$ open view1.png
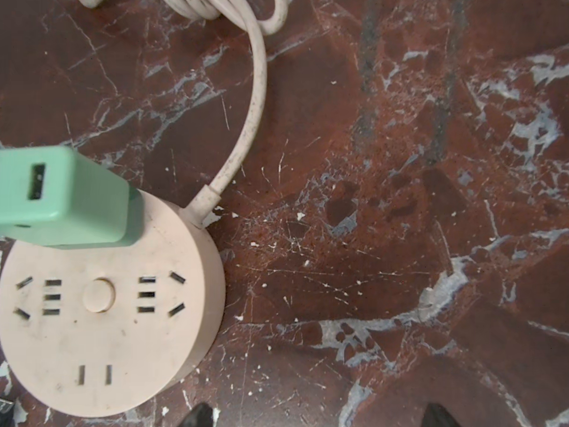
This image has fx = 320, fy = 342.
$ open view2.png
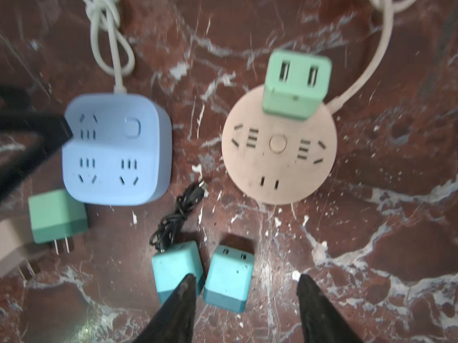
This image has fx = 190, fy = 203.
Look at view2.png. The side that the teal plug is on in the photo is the right.
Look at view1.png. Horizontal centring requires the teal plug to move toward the right.
